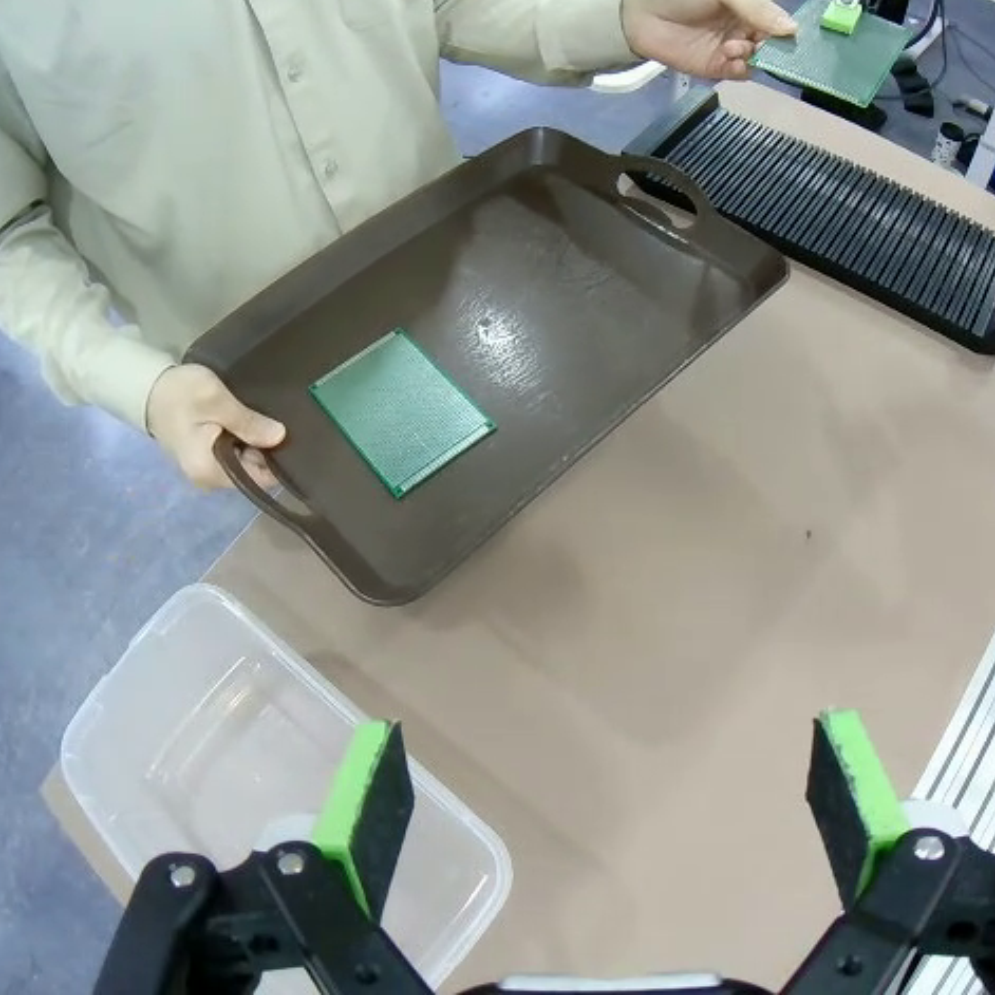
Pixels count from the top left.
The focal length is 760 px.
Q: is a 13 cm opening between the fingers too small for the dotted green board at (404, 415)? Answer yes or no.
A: no
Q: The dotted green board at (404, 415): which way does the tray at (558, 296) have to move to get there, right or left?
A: left
